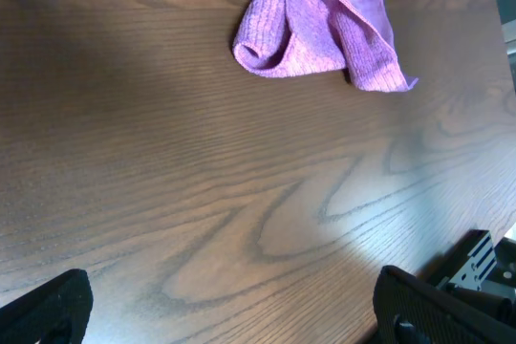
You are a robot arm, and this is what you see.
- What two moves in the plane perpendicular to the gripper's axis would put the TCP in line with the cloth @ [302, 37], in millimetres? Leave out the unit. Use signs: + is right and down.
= 74, -57
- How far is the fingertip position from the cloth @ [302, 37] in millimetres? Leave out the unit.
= 277
